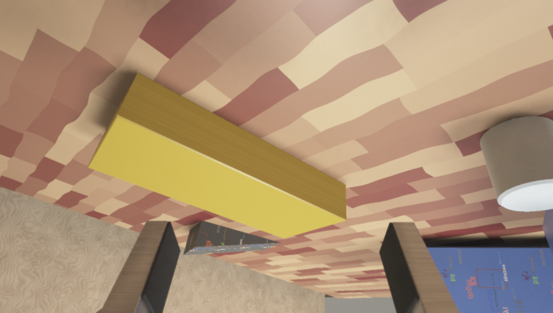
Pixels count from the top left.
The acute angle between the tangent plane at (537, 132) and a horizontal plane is 90 deg.
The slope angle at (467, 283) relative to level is 71 deg.
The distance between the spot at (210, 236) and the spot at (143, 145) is 22.3 cm.
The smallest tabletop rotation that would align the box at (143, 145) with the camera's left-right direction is 39 deg.
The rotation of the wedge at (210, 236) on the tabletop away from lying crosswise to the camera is 30 deg.
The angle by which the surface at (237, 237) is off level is 90 deg.
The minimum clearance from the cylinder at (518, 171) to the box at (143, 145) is 10.3 cm.
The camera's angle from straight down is 57 deg.
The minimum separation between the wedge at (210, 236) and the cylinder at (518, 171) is 28.6 cm.
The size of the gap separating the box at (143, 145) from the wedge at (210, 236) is 10.9 cm.
